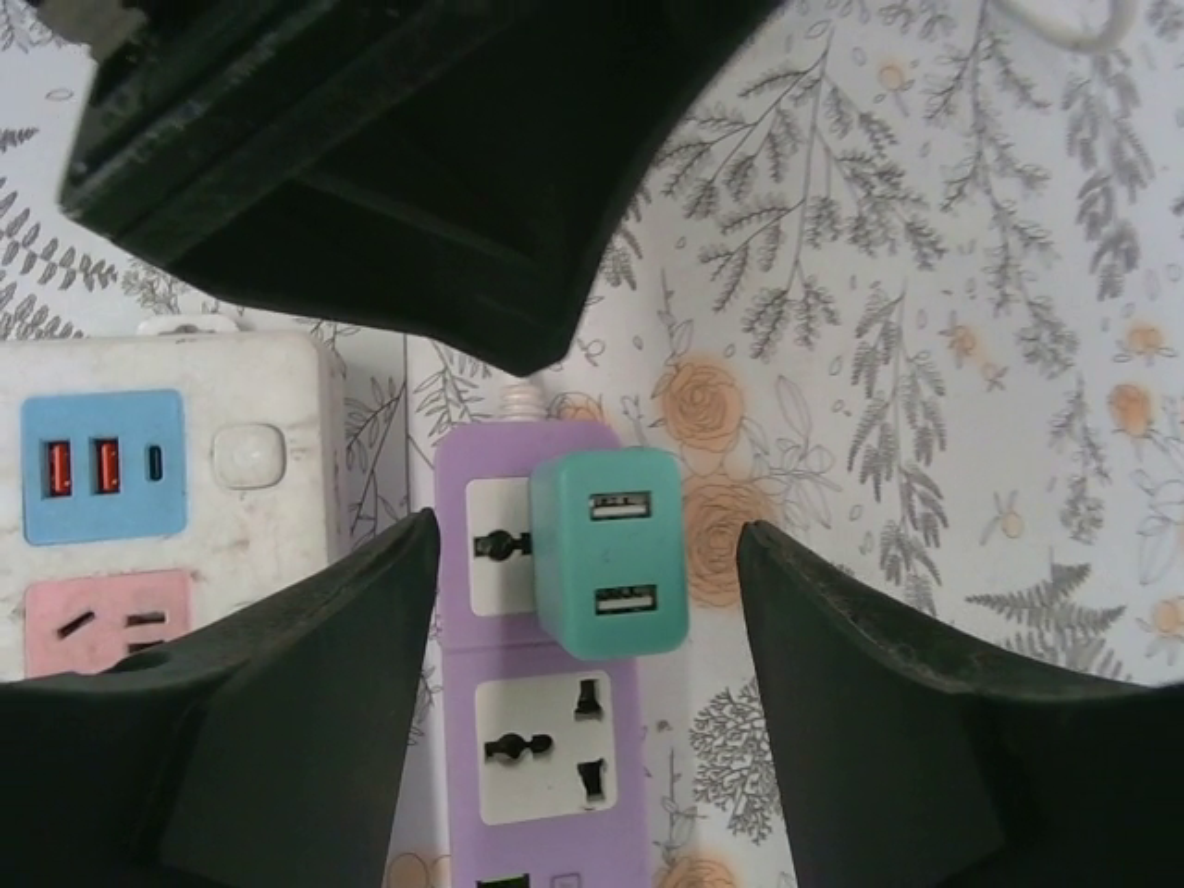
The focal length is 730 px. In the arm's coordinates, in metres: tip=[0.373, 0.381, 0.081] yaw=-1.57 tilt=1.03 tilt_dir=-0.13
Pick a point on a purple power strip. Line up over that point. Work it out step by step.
Purple power strip: at (598, 850)
Where the gripper would land: (587, 534)
Error right in the picture ≈ 0.011 m
Error up in the picture ≈ -0.076 m
Picture right, in the arm's axes = (cos(yaw), sin(yaw)) = (cos(-1.57), sin(-1.57)) = (0.001, -1.000)
Picture up, in the arm's axes = (-sin(yaw), cos(yaw)) = (1.000, 0.001)
Move = error right × picture right + error up × picture up = 0.011 × (0.001, -1.000) + (-0.076) × (1.000, 0.001) = (-0.076, -0.011) m
Target = tip + move = (0.373, 0.381) + (-0.076, -0.011) = (0.297, 0.370) m
Length of the move = √((-0.076)² + (-0.011)²) = 0.077 m
Lined up to begin with (within 0.02 m)? 0.077 ≥ 0.02, so no
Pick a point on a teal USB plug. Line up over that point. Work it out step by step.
Teal USB plug: at (605, 507)
Where the gripper would land: (587, 534)
Error right in the picture ≈ 0.001 m
Error up in the picture ≈ 0.005 m
Picture right, in the arm's axes = (cos(yaw), sin(yaw)) = (cos(-1.57), sin(-1.57)) = (0.001, -1.000)
Picture up, in the arm's axes = (-sin(yaw), cos(yaw)) = (1.000, 0.001)
Move = error right × picture right + error up × picture up = 0.001 × (0.001, -1.000) + 0.005 × (1.000, 0.001) = (0.005, -0.001) m
Target = tip + move = (0.373, 0.381) + (0.005, -0.001) = (0.378, 0.380) m
Length of the move = √(0.005² + (-0.001)²) = 0.005 m
Lined up to begin with (within 0.02 m)? 0.005 < 0.02, so yes
